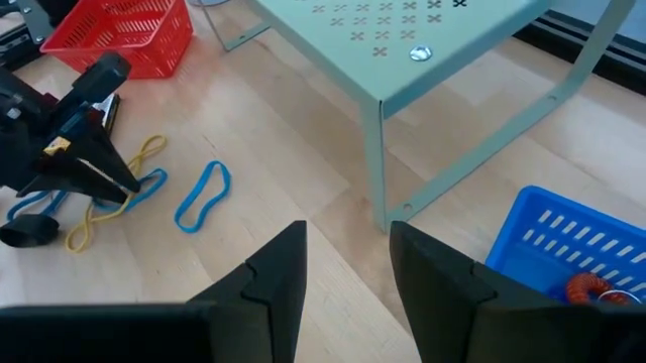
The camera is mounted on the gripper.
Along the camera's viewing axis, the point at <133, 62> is 37.9cm out.
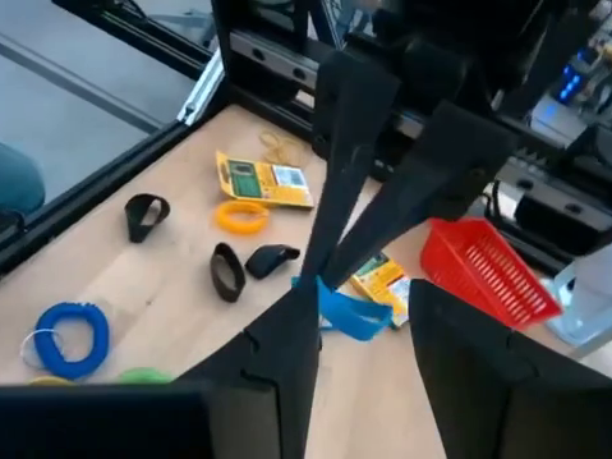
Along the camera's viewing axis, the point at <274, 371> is 6.1cm out.
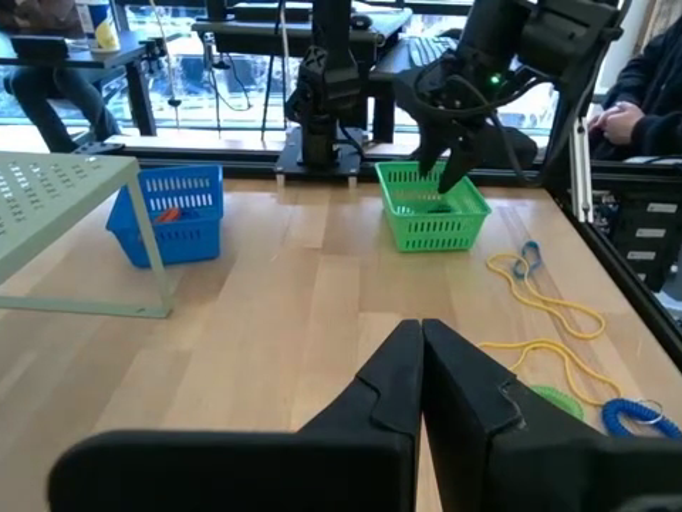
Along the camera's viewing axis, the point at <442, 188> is 56.0cm out.
